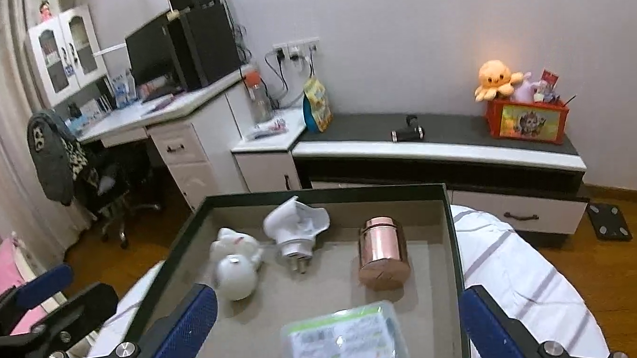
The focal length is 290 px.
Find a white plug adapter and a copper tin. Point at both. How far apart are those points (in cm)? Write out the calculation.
White plug adapter: at (295, 229), depth ≈ 28.4 cm
Copper tin: at (382, 255), depth ≈ 23.5 cm
Gap in the image plane ≈ 8.0 cm
Depth gap = 28.4 − 23.5 = 4.9 cm
Distance = √(gap in the image plane² + depth gap²) = √(8.0² + 4.9²) = 9.4 cm
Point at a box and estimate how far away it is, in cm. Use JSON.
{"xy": [453, 260], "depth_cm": 21.7}
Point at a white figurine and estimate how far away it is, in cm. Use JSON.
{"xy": [236, 262], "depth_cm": 25.7}
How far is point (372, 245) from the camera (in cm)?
24.6
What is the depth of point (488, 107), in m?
1.03
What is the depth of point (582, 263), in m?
0.89
